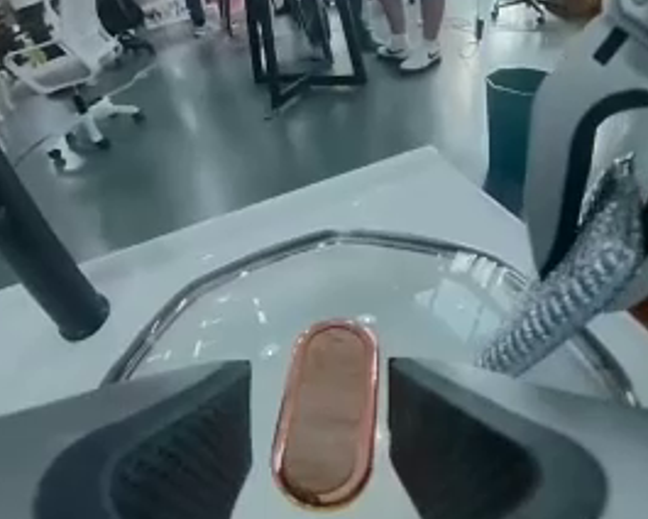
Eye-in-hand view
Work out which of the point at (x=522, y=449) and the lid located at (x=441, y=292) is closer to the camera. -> It looks like the point at (x=522, y=449) is nearer.
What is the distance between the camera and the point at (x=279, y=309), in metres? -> 0.271 m or so.
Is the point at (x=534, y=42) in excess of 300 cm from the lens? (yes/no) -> No.
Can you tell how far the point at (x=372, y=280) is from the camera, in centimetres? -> I'd estimate 28.0 cm.
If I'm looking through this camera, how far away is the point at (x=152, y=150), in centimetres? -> Close to 163.4 cm.
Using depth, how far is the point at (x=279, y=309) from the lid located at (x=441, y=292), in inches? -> 4.6 in or so.
